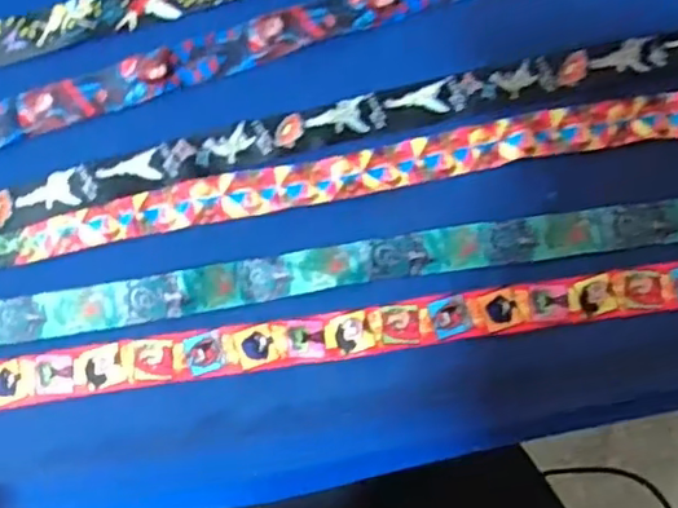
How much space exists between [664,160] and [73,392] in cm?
28.1

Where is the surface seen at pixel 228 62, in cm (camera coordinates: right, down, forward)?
(-5.0, -8.4, 33.5)

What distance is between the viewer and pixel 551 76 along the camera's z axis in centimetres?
35.6

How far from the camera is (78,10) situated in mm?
327

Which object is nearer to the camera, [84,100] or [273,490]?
[84,100]

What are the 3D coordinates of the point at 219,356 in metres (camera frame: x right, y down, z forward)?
(-0.052, 0.044, 0.318)

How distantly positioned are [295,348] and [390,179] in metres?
0.085

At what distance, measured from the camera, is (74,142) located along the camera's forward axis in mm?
322

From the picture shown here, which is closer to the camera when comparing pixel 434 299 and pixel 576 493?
pixel 434 299

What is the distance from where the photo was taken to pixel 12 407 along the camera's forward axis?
0.996 ft

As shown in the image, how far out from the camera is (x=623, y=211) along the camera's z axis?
35.3cm

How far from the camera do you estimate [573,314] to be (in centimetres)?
34.1

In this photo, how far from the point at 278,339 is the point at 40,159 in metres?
0.130

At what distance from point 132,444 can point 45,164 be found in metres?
0.130

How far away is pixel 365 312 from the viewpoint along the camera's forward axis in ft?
1.080

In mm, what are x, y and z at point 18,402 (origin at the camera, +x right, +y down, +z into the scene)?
(-137, 64, 304)

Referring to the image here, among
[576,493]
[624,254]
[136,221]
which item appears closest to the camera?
[136,221]

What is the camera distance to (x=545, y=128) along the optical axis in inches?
13.76

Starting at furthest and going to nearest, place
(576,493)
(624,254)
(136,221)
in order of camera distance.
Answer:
1. (576,493)
2. (624,254)
3. (136,221)

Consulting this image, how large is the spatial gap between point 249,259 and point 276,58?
0.090 m

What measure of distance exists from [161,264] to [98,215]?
0.112 ft

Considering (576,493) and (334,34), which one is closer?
(334,34)

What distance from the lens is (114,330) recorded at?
1.028 feet
